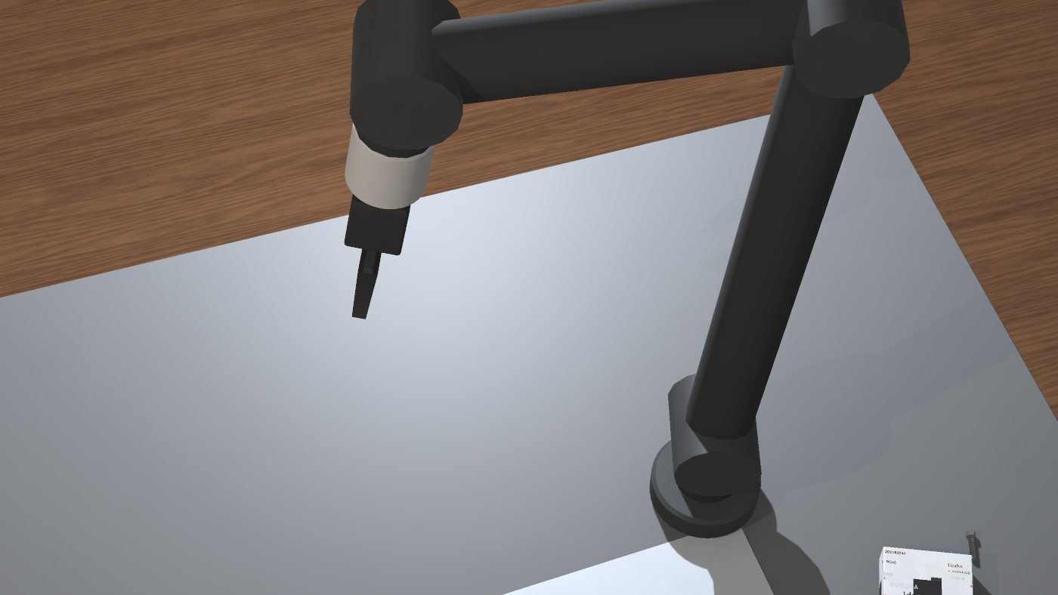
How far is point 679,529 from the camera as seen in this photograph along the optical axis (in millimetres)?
2089

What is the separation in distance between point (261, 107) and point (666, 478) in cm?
153.8

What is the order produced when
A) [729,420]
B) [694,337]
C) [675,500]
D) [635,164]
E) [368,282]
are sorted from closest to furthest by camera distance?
[368,282]
[729,420]
[675,500]
[694,337]
[635,164]

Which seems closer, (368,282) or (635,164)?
(368,282)

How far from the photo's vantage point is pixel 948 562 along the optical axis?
6.731 feet

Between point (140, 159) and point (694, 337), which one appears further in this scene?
point (140, 159)

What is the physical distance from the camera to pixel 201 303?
225.8 cm

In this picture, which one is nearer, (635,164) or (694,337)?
(694,337)

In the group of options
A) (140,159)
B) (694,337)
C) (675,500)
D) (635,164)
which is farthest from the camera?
(140,159)

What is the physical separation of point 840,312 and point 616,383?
0.907ft

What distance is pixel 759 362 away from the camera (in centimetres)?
187.0

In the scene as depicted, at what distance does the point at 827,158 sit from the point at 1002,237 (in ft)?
5.70

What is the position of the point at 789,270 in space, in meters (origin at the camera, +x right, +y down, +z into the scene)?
(0.228, -0.024, 1.753)

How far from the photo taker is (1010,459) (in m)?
2.16

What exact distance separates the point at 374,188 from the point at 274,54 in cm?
188.6

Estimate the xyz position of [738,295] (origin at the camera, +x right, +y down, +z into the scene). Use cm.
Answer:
(18.9, -0.2, 179.9)

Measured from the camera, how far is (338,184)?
10.884 feet

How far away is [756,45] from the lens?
4.997 ft

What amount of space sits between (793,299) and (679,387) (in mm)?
251

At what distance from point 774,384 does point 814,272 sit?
16.5 centimetres

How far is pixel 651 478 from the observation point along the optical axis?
2103 mm

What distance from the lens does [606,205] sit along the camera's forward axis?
2.35 meters

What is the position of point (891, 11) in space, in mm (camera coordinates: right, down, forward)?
(271, -214, 1494)
